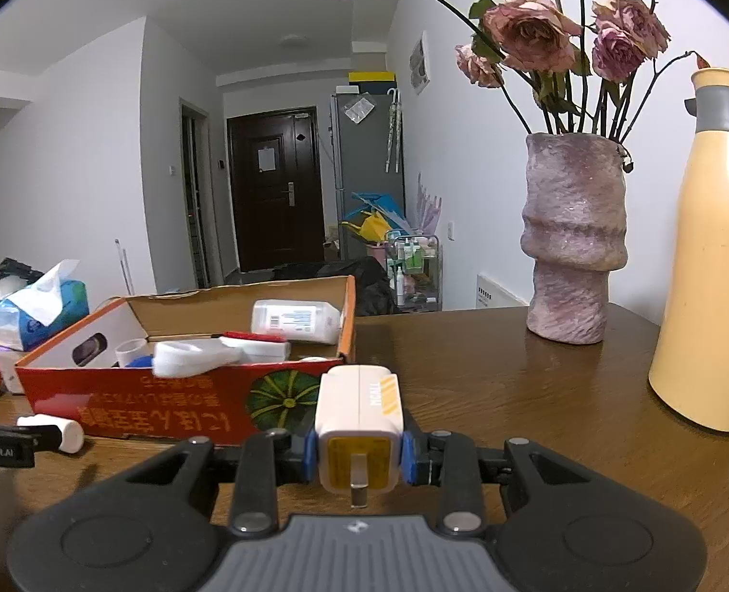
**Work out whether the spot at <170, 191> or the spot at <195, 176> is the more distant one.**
The spot at <195, 176>

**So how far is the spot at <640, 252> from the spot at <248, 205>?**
14.8 ft

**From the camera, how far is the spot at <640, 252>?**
1.6 ft

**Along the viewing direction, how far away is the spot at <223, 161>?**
13.4 ft

